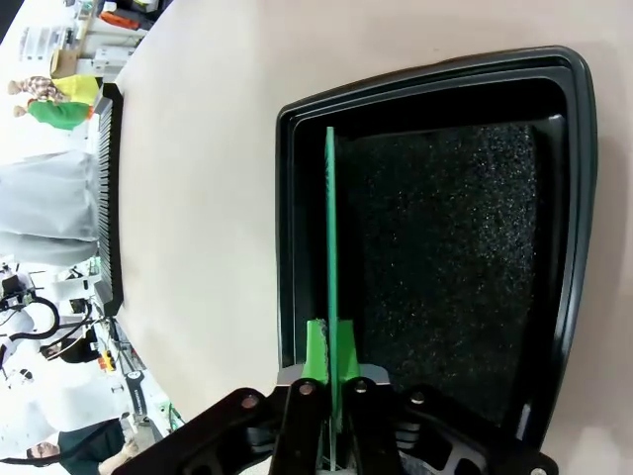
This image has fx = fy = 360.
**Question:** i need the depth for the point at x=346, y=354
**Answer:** 11.8 cm

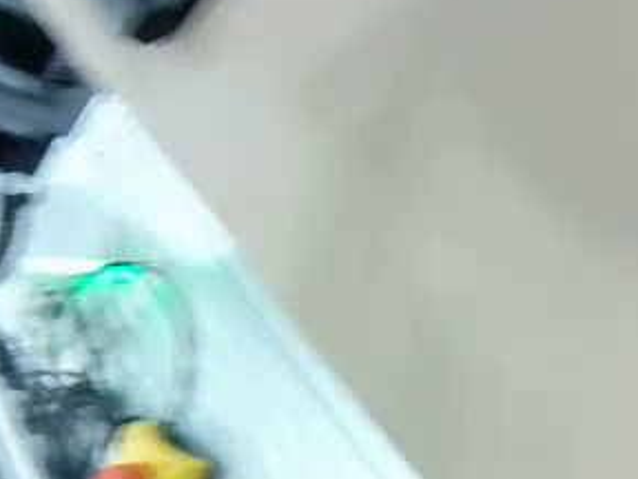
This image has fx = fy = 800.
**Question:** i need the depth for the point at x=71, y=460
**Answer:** 86.2 cm

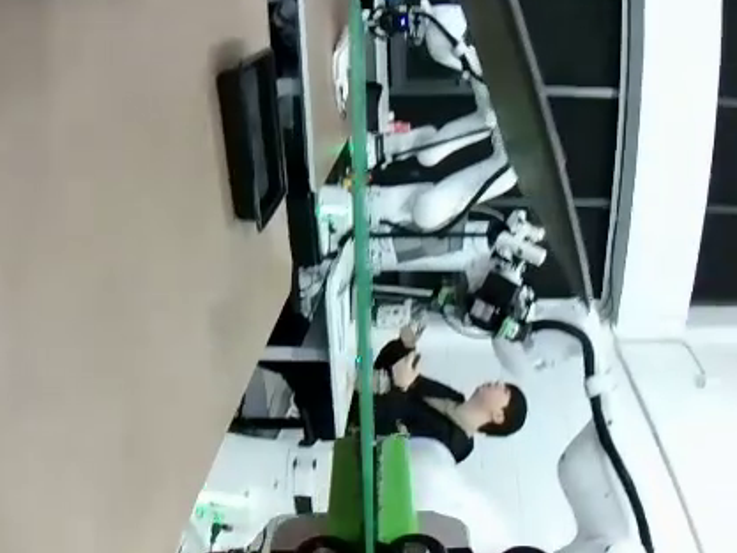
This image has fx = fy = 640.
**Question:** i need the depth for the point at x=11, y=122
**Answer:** 29.8 cm

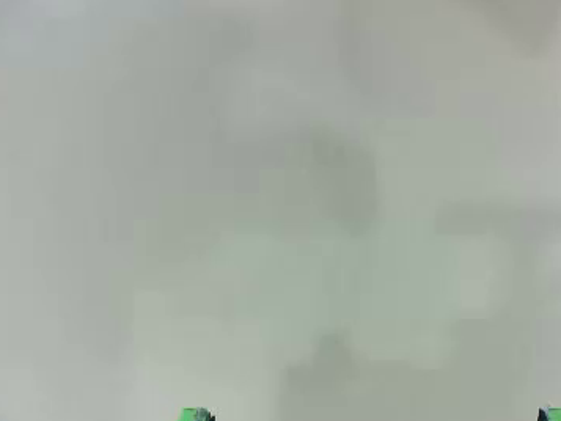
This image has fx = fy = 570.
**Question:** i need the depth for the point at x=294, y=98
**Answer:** 27.3 cm

